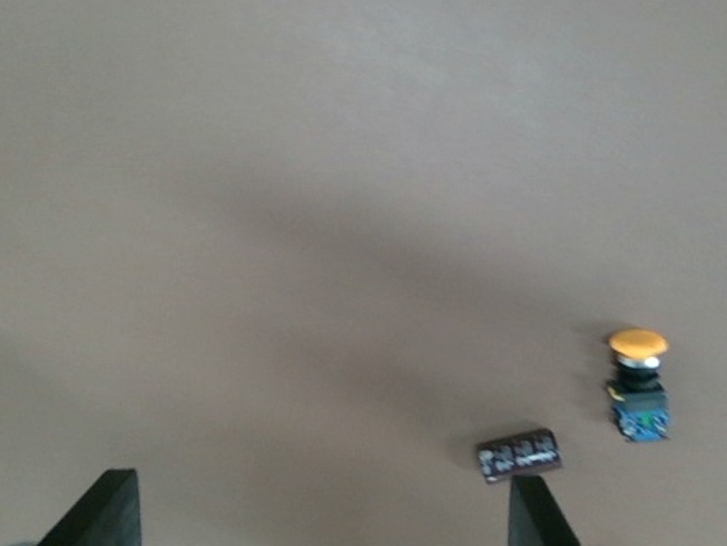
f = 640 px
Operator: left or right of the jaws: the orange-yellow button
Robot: Right
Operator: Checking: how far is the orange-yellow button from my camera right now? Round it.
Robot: 47 centimetres
